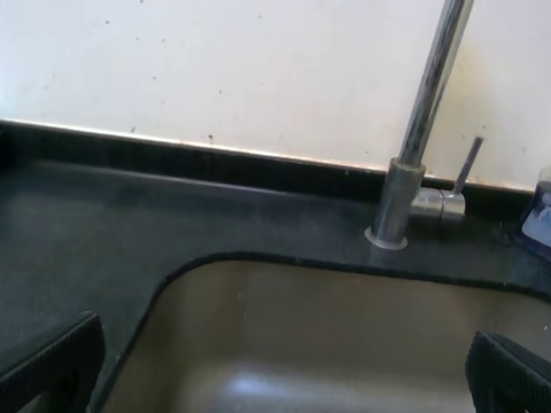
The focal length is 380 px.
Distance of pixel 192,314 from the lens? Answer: approx. 0.294 m
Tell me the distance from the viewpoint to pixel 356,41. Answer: approx. 0.389 m
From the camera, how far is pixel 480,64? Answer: approx. 0.387 m
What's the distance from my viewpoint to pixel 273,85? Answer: approx. 0.415 m
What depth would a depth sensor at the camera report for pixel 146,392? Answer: approx. 0.234 m
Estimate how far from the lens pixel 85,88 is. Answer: approx. 0.432 m
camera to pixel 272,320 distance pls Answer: approx. 0.292 m
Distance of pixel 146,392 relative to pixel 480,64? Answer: approx. 0.427 m
